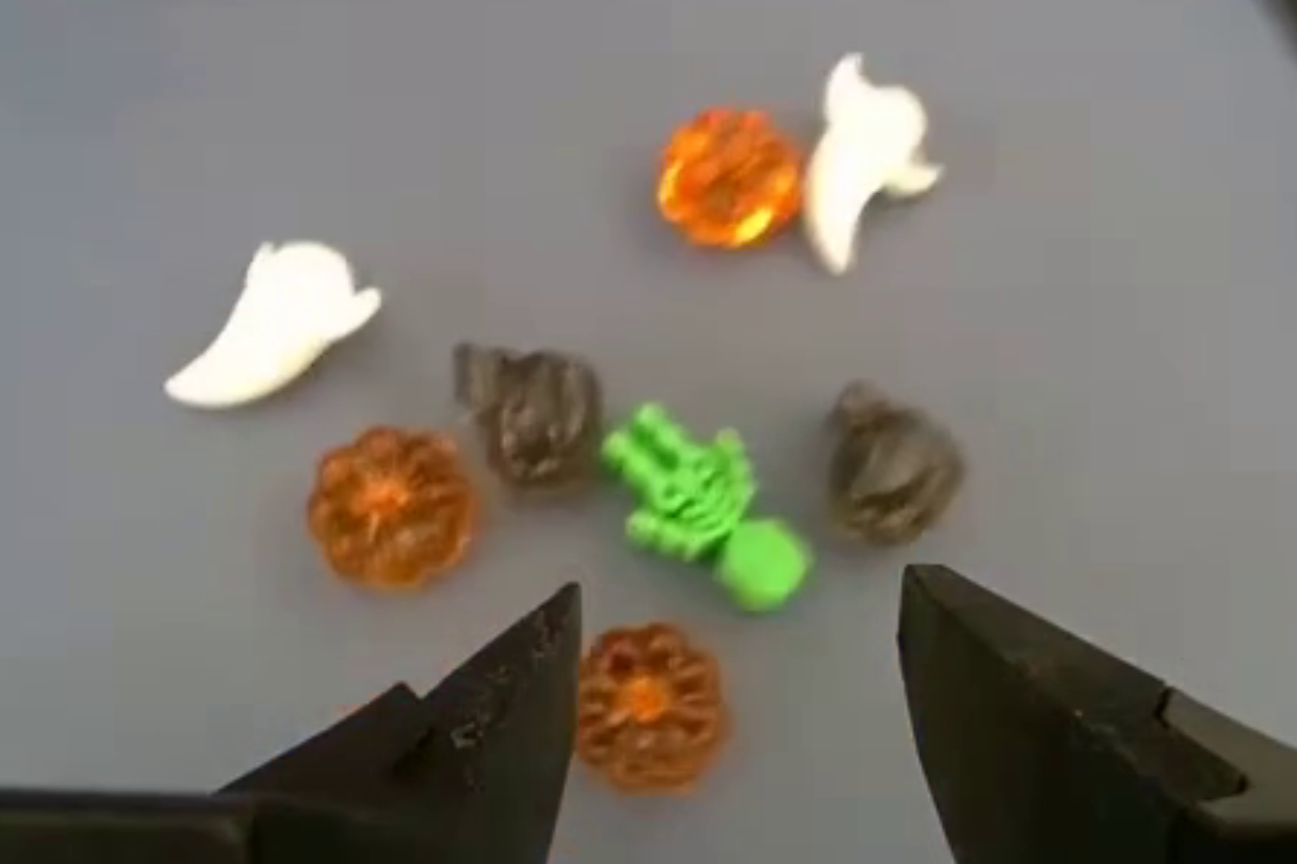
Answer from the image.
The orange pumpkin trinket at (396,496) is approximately twenty-three millimetres in width.
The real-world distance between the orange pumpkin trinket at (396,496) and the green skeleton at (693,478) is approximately forty-two millimetres.
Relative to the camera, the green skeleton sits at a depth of one hundred thirty-six millimetres.
